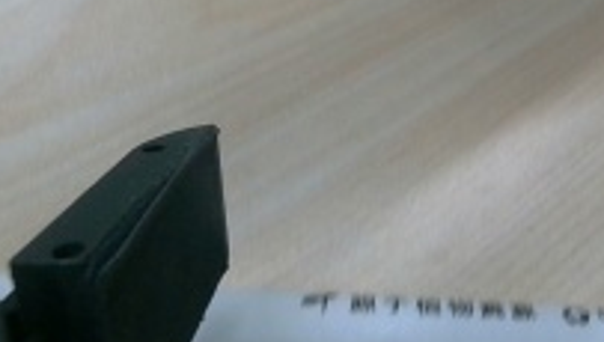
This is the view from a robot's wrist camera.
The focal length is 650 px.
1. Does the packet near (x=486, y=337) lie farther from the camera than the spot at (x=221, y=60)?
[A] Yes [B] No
[B]
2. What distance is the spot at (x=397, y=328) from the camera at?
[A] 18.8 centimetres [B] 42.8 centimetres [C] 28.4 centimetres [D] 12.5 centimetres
[D]
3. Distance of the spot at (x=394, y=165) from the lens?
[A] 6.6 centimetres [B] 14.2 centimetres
[B]
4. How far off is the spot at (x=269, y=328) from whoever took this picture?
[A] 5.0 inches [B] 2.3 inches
[A]
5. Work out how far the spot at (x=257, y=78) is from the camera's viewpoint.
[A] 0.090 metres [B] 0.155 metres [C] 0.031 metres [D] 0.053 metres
[B]
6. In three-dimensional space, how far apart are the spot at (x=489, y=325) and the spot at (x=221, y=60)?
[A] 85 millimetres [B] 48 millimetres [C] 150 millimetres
[A]
